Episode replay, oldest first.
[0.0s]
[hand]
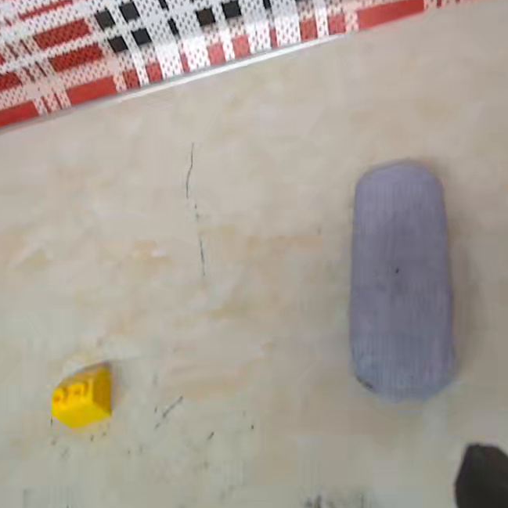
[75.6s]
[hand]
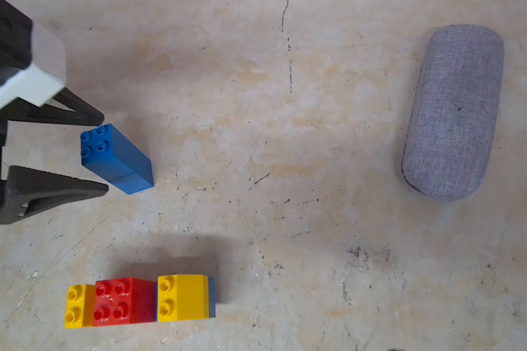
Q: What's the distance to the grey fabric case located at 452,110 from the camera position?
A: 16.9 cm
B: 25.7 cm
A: B
